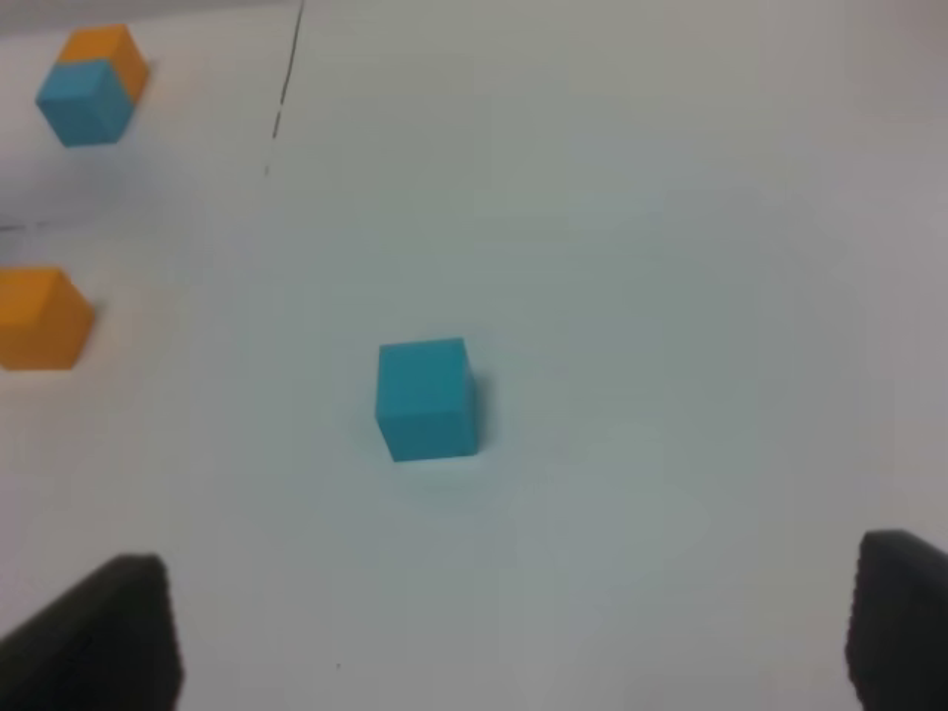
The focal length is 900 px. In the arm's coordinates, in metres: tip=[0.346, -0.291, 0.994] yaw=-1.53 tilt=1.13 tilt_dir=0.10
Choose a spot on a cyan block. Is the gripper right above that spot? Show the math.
Cyan block: at (427, 397)
Where the gripper would land: below the image
Error right in the image ~ -0.039 m
Error up in the image ~ 0.190 m
Image right, in the arm's axes = (cos(yaw), sin(yaw)) = (cos(-1.53), sin(-1.53)) = (0.041, -0.999)
Image up, in the arm's axes = (-sin(yaw), cos(yaw)) = (0.999, 0.041)
Move = error right * image right + error up * image up = -0.039 * (0.041, -0.999) + 0.190 * (0.999, 0.041) = (0.188, 0.047) m
Target = tip + move = (0.346, -0.291) + (0.188, 0.047) = (0.534, -0.244) m
Distance to move = sqrt(0.188**2 + 0.047**2) = 0.194 m
Lined up (within 0.02 m)? 0.194 >= 0.02, so no
